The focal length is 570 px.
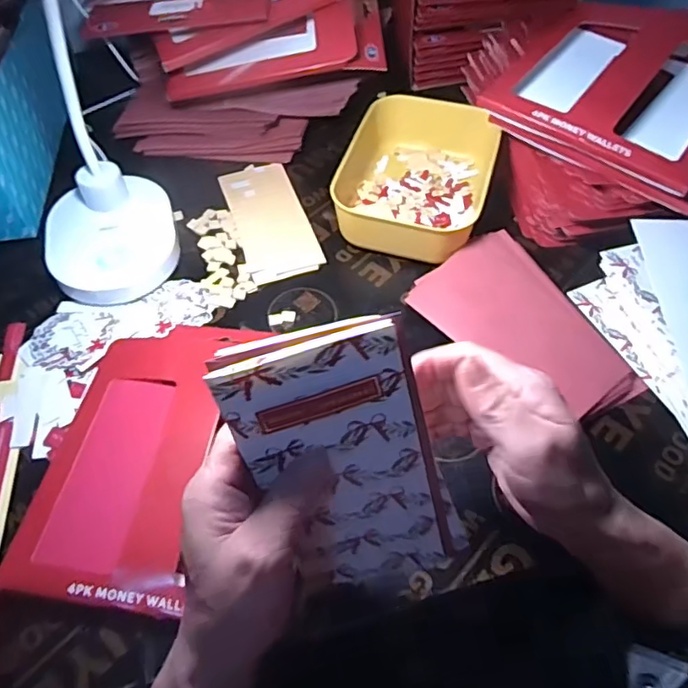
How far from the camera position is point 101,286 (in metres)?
0.526

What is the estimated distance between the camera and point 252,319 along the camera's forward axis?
20.43 inches

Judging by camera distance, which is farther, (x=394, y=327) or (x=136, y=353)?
(x=136, y=353)

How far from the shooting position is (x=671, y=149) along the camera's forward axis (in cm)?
48.1

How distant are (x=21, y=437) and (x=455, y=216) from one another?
1.452ft

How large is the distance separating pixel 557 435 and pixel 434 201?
36.2 cm

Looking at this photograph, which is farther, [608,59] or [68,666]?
[608,59]

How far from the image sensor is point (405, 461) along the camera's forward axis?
296mm

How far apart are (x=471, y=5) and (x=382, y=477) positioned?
23.79 inches

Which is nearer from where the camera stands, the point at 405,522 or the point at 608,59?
the point at 405,522

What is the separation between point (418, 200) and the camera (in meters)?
0.586

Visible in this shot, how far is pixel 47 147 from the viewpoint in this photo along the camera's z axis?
637mm

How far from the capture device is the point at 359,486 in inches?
11.86

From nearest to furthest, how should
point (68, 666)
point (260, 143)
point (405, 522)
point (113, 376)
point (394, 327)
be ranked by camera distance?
point (394, 327)
point (405, 522)
point (68, 666)
point (113, 376)
point (260, 143)

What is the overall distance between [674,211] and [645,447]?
8.28 inches

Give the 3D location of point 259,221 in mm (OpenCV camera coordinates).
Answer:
(-86, -126, 586)

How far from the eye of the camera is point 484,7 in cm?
67.0

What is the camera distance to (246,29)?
0.590 metres

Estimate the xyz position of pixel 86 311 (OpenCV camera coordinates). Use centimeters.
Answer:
(-23.8, -3.0, 52.7)

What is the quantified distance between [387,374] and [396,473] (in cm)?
6.6

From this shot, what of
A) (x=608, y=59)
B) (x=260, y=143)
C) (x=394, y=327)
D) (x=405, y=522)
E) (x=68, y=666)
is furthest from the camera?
(x=260, y=143)

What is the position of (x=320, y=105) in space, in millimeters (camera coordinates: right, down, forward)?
(-26, -272, 650)

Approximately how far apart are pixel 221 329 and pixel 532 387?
29.5cm
